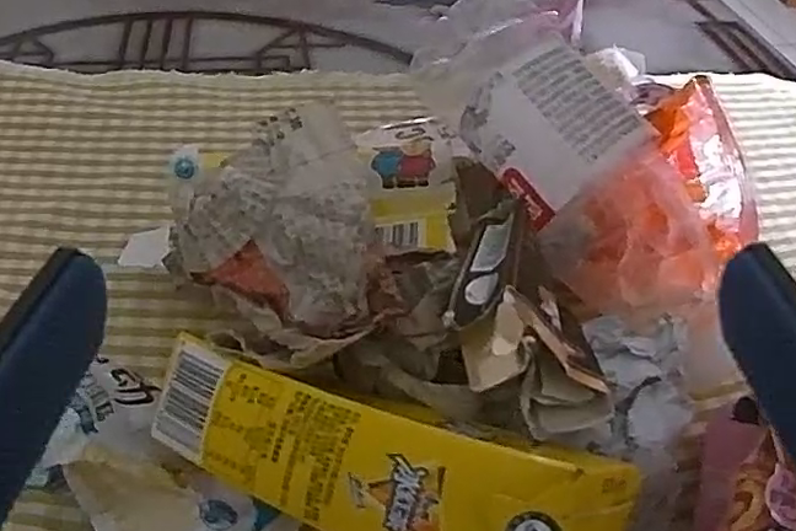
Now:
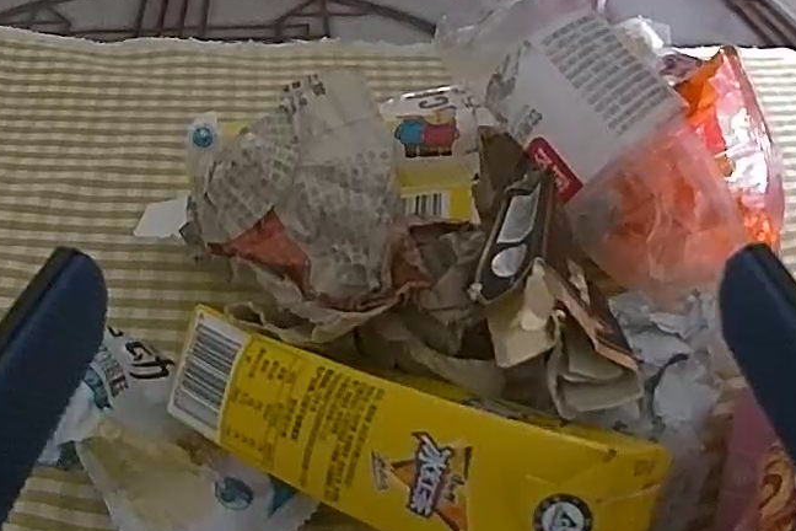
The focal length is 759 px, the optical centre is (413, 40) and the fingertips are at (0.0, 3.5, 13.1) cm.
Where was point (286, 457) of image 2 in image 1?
[267, 479]
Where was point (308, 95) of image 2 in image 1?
[286, 128]
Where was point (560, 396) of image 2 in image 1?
[533, 418]
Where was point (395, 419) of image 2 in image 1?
[370, 442]
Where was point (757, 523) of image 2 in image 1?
out of view
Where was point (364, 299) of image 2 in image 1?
[341, 326]
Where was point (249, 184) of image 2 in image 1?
[228, 216]
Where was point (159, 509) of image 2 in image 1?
[143, 530]
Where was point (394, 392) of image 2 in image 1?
[370, 416]
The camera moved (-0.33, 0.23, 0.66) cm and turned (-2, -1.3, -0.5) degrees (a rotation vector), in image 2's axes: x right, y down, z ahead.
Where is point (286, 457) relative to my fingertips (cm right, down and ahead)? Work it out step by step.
Same point in image 1: (267, 479)
Lens distortion: too large to triangulate
Estimated depth ≈ 16.7 cm
Right of the camera ≈ -3.2 cm
Down from the camera ≈ 10.4 cm
From the fingertips = (right, down, depth) − fingertips = (-3.2, 10.4, 16.7) − (0.0, 3.5, 13.1) = (-3.2, 6.9, 3.6) cm
Would closing now pinch that exact spot? no
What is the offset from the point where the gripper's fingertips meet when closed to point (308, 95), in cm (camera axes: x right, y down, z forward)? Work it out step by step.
Same point in image 1: (286, 128)
Lens distortion: small
Corrected for the turn = (286, 128) rotated by (2, 1.3, 0.5) degrees = (303, 100)
Disparity in x = 303 − 308 = -5 px, too small to triangulate
Estimated depth ≈ 22.0 cm
Right of the camera = (x − centre x) × depth ÷ focal length = (308 − 413) × 22.0 ÷ 759 = -3.0 cm
Down from the camera = (y − centre y) × depth ÷ focal length = (95 − 40) × 22.0 ÷ 759 = 1.6 cm
From the fingertips = (right, down, depth) − fingertips = (-3.0, 1.6, 22.0) − (0.0, 3.5, 13.1) = (-3.0, -1.9, 8.9) cm
Would closing now pinch that exact spot? no
